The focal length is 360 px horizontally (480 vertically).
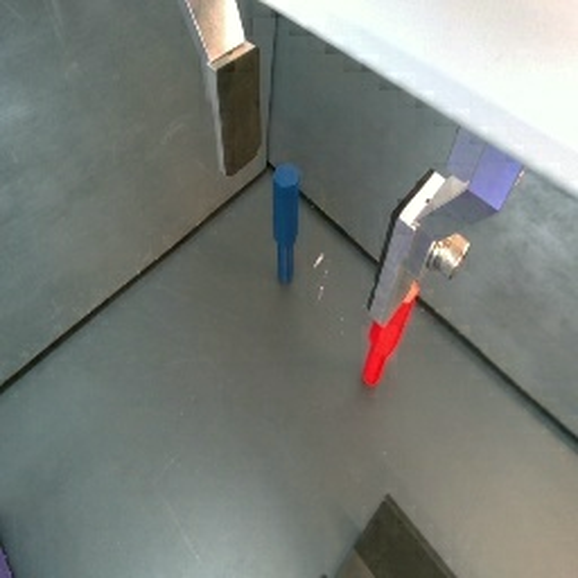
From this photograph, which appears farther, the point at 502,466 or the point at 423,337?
the point at 423,337

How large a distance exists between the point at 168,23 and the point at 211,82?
30.9 cm

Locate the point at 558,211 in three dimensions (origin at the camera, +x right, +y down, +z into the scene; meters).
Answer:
(0.232, -0.051, 0.294)

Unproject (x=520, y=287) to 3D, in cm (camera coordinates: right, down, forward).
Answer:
(20.8, -0.2, 30.6)

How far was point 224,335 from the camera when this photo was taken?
338mm

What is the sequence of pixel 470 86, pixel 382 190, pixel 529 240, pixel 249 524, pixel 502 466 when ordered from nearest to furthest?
pixel 470 86 → pixel 249 524 → pixel 502 466 → pixel 529 240 → pixel 382 190

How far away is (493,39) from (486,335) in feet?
0.981

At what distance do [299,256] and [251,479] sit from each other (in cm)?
18.0

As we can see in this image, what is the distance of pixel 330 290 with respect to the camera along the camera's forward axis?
36.3 cm

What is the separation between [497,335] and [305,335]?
171 millimetres

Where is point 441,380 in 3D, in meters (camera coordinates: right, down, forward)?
(0.143, 0.060, 0.316)

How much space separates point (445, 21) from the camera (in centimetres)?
6.7

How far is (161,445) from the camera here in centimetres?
28.9

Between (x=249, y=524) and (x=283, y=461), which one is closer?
(x=249, y=524)

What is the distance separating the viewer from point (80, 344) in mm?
332

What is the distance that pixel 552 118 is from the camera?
58 millimetres

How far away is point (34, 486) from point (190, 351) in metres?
0.142

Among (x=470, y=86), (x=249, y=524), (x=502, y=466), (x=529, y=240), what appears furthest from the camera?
(x=529, y=240)

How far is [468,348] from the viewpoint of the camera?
1.086 feet

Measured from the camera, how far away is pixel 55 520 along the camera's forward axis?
263mm

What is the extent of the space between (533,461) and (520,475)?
16 mm

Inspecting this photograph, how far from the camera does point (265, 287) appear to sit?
36.3cm

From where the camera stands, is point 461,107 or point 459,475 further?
point 459,475
